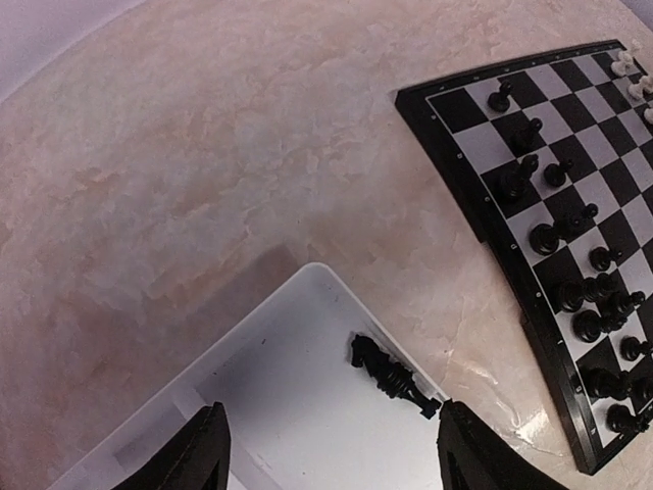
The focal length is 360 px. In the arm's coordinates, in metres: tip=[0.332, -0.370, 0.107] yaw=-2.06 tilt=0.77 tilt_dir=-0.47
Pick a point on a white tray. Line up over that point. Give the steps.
White tray: at (313, 424)
Going straight down, the gripper lands at: (335, 394)
Offset right in the image ~ -0.013 m
Offset up in the image ~ -0.017 m
Image right, in the arm's axes = (cos(yaw), sin(yaw)) = (cos(-2.06), sin(-2.06)) = (-0.470, -0.883)
Image up, in the arm's axes = (-sin(yaw), cos(yaw)) = (0.883, -0.470)
Move = offset right * image right + offset up * image up = -0.013 * (-0.470, -0.883) + (-0.017) * (0.883, -0.470) = (-0.009, 0.019) m
Goal = tip + move = (0.332, -0.370) + (-0.009, 0.019) = (0.323, -0.351) m
Distance to move = sqrt((-0.009)**2 + 0.019**2) = 0.021 m
Already lined up (within 0.02 m)? 0.021 >= 0.02, so no
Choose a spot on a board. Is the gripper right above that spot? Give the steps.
Board: at (569, 89)
Going straight down, the gripper lands at: (335, 394)
Offset right in the image ~ 0.193 m
Offset up in the image ~ 0.201 m
Image right, in the arm's axes = (cos(yaw), sin(yaw)) = (cos(-2.06), sin(-2.06)) = (-0.470, -0.883)
Image up, in the arm's axes = (-sin(yaw), cos(yaw)) = (0.883, -0.470)
Move = offset right * image right + offset up * image up = 0.193 * (-0.470, -0.883) + 0.201 * (0.883, -0.470) = (0.087, -0.265) m
Goal = tip + move = (0.332, -0.370) + (0.087, -0.265) = (0.419, -0.635) m
Distance to move = sqrt(0.087**2 + (-0.265)**2) = 0.279 m
Lined up (within 0.02 m)? 0.279 >= 0.02, so no
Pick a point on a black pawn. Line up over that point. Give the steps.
Black pawn: at (497, 101)
Going straight down, the gripper lands at: (335, 394)
Offset right in the image ~ 0.115 m
Offset up in the image ~ 0.175 m
Image right, in the arm's axes = (cos(yaw), sin(yaw)) = (cos(-2.06), sin(-2.06)) = (-0.470, -0.883)
Image up, in the arm's axes = (-sin(yaw), cos(yaw)) = (0.883, -0.470)
Move = offset right * image right + offset up * image up = 0.115 * (-0.470, -0.883) + 0.175 * (0.883, -0.470) = (0.100, -0.184) m
Goal = tip + move = (0.332, -0.370) + (0.100, -0.184) = (0.432, -0.554) m
Distance to move = sqrt(0.100**2 + (-0.184)**2) = 0.209 m
Already lined up (within 0.02 m)? 0.209 >= 0.02, so no
